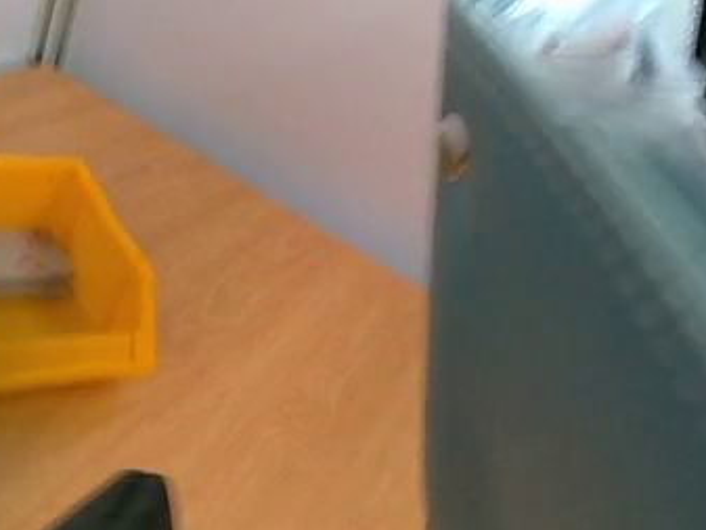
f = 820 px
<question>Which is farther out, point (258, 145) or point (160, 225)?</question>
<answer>point (258, 145)</answer>
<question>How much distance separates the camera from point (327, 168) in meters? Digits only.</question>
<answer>0.848</answer>
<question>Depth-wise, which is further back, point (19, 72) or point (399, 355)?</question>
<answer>point (19, 72)</answer>
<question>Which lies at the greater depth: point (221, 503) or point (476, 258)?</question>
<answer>point (221, 503)</answer>
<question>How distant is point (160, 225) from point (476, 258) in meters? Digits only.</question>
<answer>0.678</answer>
